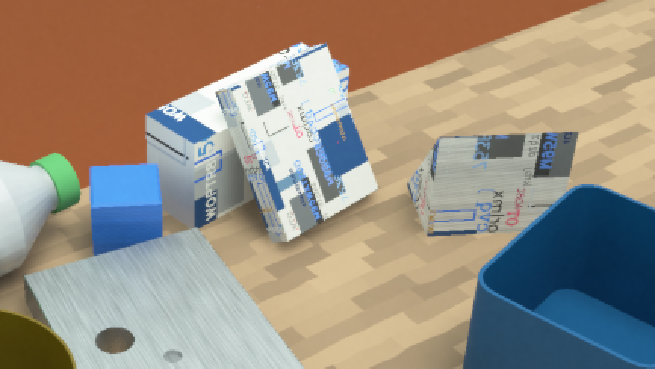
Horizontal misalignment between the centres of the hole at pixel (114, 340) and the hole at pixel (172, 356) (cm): 3.0 centimeters
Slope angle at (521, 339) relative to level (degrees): 90°
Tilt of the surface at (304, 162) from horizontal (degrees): 58°
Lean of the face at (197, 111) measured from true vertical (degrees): 90°
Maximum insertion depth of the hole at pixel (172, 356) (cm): 0.3 centimeters
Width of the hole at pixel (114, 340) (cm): 1.8 centimeters
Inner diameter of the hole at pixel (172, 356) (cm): 0.9 centimeters
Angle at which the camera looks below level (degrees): 35°
